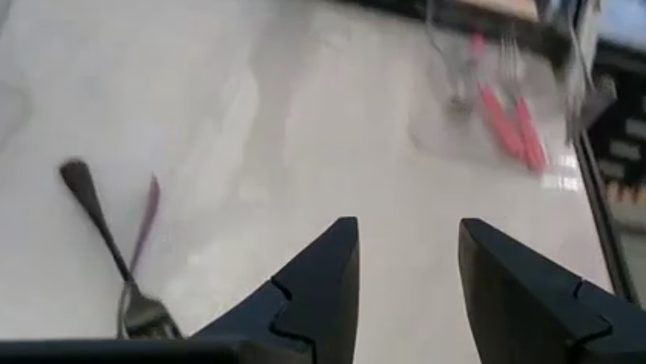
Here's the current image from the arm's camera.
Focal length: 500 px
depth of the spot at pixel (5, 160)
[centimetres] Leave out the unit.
38.2
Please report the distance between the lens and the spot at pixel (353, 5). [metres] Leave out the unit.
0.712
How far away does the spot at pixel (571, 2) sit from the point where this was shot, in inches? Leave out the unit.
24.0
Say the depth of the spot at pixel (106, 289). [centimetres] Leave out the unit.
33.9
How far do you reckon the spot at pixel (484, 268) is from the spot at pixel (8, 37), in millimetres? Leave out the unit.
524
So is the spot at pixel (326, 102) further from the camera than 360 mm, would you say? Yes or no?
yes
